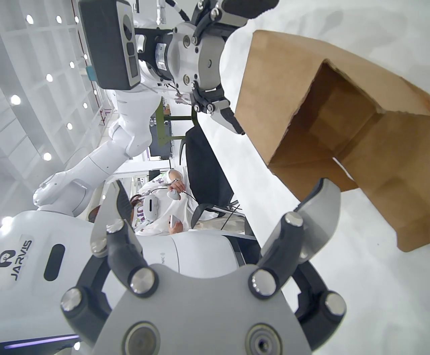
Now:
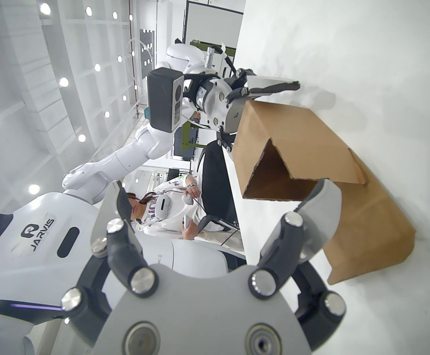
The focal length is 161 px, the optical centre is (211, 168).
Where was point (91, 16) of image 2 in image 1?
[34, 25]
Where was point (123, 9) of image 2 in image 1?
[66, 11]
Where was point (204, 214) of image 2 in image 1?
[196, 204]
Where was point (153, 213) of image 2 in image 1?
[142, 216]
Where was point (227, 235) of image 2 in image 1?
[223, 220]
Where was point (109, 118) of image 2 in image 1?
[72, 129]
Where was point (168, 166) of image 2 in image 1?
[147, 168]
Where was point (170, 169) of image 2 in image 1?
[150, 171]
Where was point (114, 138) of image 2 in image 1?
[82, 150]
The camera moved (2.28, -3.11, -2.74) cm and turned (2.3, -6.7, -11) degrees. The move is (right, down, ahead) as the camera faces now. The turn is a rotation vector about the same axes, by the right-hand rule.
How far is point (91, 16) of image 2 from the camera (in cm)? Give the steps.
In image 1: (34, 25)
Lens distortion: too large to triangulate
Depth by eye ≈ 410.2 cm
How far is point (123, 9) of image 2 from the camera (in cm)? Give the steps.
In image 1: (66, 11)
Lens distortion: too large to triangulate
Depth by eye ≈ 517.4 cm
